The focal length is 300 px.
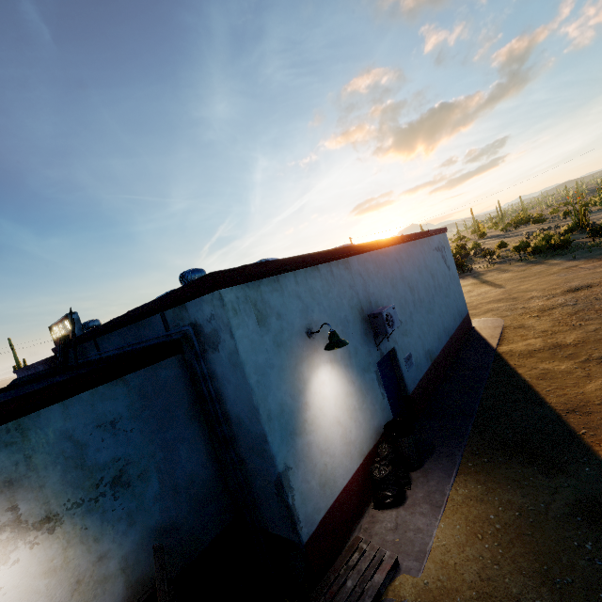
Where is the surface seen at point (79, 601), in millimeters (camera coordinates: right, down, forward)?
(-2778, 3769, 3775)

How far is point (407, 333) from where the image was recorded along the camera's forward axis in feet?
29.1

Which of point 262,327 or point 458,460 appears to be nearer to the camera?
point 262,327

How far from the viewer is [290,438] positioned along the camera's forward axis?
187 inches

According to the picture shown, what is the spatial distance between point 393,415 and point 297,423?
3744 mm

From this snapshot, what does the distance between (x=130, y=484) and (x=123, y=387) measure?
4.62 ft

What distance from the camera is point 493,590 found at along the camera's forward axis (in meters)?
3.91

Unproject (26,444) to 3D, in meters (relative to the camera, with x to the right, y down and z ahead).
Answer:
(-3.38, 1.77, 3.71)

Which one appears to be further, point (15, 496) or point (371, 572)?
point (371, 572)

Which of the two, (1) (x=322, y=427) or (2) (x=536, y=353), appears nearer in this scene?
(1) (x=322, y=427)

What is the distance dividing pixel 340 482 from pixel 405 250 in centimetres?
739

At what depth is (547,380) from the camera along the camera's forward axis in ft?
27.2

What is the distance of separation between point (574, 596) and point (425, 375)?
5.80 metres

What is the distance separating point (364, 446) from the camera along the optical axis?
6.17 metres

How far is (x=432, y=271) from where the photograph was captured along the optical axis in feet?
38.6

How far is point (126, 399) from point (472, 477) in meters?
6.41

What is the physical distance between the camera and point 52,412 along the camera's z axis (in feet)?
12.9

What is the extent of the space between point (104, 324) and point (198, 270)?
2813 mm

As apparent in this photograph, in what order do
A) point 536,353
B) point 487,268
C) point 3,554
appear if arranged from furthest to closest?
1. point 487,268
2. point 536,353
3. point 3,554

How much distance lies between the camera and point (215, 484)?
17.6ft

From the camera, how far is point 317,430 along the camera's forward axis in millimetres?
5242

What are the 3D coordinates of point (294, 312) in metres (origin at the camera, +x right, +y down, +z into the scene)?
(-0.11, 0.21, 5.42)

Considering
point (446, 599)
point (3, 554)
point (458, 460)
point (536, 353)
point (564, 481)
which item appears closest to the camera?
point (3, 554)
